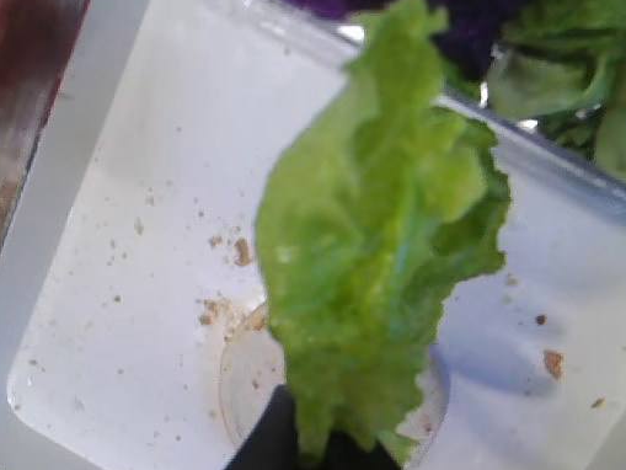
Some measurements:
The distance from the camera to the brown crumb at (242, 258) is 24.7 cm.
